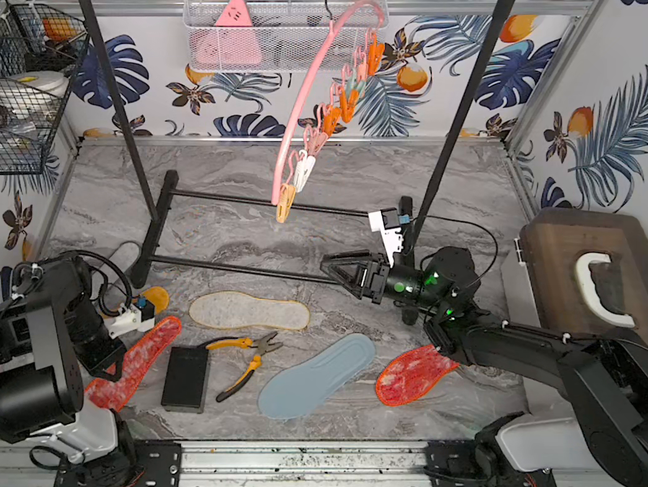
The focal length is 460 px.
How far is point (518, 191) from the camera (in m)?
1.168
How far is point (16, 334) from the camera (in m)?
0.498
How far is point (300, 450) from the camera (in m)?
0.788
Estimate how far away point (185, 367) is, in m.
0.833
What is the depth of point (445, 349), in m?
0.673
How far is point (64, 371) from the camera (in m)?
0.468
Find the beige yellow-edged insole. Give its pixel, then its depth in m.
(218, 310), 0.930 m
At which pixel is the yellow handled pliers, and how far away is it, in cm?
(264, 344), 88.4 cm
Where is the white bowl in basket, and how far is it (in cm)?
(33, 95), 81.3 cm
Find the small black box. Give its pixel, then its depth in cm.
(183, 389), 80.8 cm
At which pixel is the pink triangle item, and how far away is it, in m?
(228, 43), 0.897 m
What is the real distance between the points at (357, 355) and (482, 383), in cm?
23.1
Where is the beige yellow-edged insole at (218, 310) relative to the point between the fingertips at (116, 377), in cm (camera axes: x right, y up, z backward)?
17.6, 9.9, -9.0
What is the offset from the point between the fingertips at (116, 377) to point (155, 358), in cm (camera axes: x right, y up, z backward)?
6.3, 2.3, -3.3
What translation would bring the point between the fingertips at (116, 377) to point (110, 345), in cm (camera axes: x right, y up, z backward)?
1.1, 8.0, 6.4
